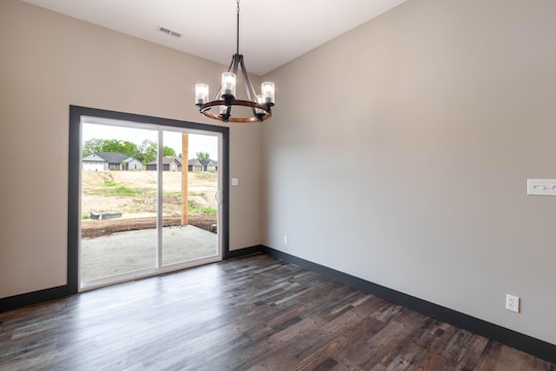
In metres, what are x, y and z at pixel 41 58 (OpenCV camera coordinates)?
(-2.62, -1.42, 2.87)

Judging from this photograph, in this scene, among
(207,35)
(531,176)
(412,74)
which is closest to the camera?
(531,176)

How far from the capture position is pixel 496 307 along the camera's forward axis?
2238mm

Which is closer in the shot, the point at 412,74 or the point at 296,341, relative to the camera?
the point at 296,341

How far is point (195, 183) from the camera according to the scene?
411 centimetres

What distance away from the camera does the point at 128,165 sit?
3.52m

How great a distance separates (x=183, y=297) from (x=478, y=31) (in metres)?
4.00

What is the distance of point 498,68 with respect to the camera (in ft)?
7.04

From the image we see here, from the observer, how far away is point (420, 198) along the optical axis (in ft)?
8.77

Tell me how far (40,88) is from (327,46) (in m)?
3.50

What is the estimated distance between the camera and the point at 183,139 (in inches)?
157

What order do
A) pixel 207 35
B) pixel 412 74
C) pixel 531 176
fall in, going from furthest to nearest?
pixel 207 35
pixel 412 74
pixel 531 176

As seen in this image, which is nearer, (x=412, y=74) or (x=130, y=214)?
(x=412, y=74)

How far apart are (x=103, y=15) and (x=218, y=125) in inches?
75.9

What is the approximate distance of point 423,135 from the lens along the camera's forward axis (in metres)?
2.64

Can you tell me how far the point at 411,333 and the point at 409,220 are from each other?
1.05m

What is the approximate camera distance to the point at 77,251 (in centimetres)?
314

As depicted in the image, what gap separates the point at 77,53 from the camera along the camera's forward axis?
3058mm

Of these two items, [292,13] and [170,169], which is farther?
[170,169]

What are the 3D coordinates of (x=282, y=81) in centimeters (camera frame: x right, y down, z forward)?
(8, -173, 424)

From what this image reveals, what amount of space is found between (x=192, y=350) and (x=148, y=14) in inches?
139

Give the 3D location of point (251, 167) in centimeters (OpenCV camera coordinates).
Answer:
(-47, -34, 466)

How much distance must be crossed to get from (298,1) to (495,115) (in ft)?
7.31
